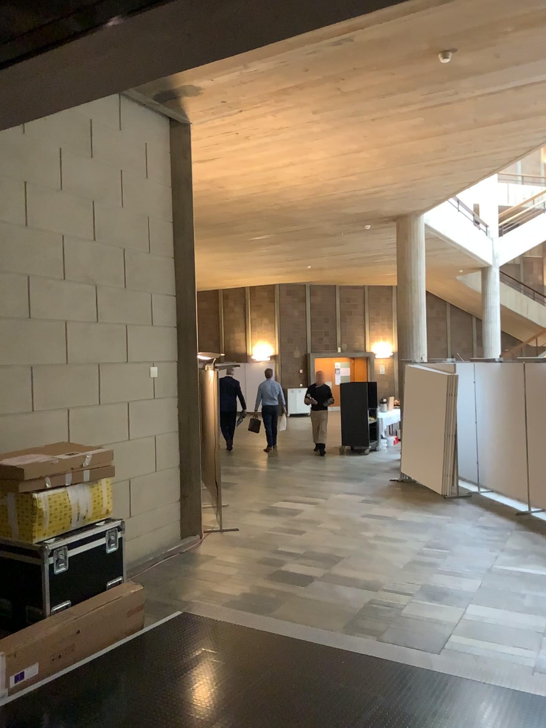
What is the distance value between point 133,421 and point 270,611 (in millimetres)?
1865

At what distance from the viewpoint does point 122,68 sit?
185 cm

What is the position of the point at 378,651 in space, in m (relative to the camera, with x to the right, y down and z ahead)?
(0.72, 1.99, 4.18)

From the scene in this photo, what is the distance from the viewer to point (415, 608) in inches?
189

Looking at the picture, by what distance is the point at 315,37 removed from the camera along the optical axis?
1.69 m

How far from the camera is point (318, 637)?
14.6ft

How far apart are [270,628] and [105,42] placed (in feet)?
13.7

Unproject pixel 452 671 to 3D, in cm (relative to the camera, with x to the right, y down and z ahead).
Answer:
(115, 200, 392)

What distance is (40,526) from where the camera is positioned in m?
4.31

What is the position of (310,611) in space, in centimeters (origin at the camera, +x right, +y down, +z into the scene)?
(28, 197, 478)

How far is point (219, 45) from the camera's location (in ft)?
5.64

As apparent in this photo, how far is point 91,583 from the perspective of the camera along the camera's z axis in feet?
14.8

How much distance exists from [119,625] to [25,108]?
3682 millimetres

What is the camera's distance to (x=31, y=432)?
4367mm

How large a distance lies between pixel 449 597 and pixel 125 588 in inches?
102

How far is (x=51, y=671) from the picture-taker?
3.91 metres
